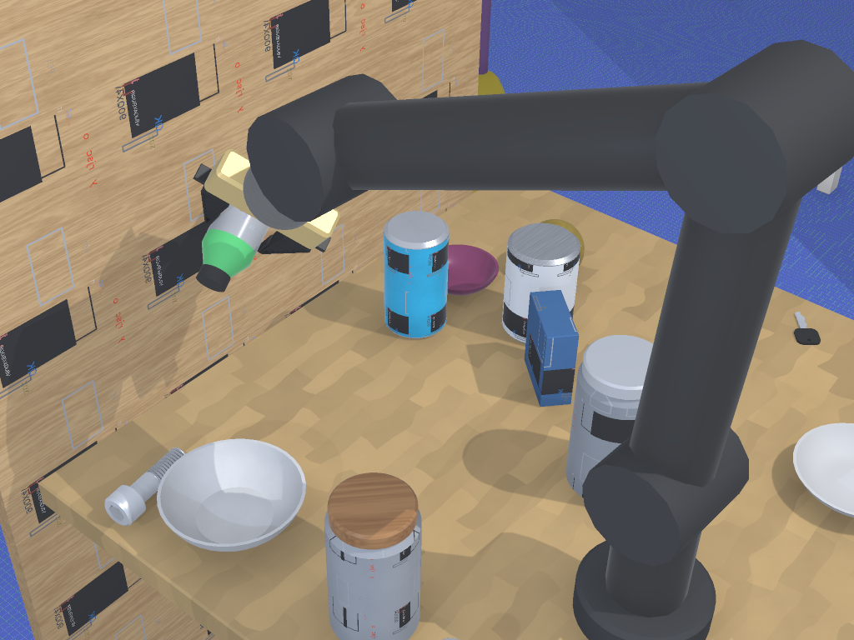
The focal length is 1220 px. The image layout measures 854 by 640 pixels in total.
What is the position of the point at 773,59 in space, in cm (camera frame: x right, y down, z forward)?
(19.9, -14.9, 70.0)

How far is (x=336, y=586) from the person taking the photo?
3.066 feet

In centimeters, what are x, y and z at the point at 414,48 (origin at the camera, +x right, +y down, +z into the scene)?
(-1.5, -30.8, 138.7)

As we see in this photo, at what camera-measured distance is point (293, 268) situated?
4.522ft

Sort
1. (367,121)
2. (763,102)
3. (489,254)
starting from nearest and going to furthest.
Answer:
(763,102) < (367,121) < (489,254)

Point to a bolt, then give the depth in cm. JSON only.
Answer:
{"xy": [139, 492], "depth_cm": 107.2}

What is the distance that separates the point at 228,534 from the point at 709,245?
0.53 m

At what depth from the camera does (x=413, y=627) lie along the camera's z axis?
0.97 m

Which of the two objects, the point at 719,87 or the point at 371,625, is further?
the point at 371,625

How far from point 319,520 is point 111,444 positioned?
0.731 feet

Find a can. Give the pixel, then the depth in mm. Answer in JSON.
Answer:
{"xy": [538, 271], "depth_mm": 1212}

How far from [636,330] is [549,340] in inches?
7.29

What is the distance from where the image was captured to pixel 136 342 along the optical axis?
48.19 inches

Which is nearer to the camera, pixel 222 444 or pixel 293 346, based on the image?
pixel 222 444

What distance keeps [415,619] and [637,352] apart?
0.956 ft

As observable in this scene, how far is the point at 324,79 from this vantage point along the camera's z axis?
128.6 cm

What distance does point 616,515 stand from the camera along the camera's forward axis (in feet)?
2.94

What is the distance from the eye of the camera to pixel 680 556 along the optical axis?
3.010ft

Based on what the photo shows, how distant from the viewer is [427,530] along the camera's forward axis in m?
1.07
